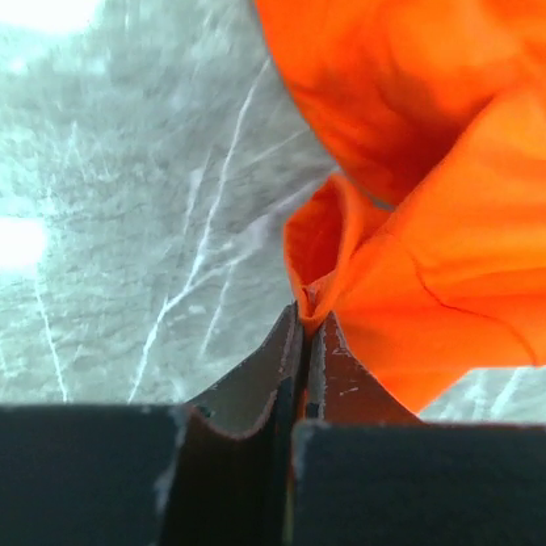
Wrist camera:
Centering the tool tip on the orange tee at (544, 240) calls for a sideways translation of 9.3 cm right.
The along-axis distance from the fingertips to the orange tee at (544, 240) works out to 6.1 cm.
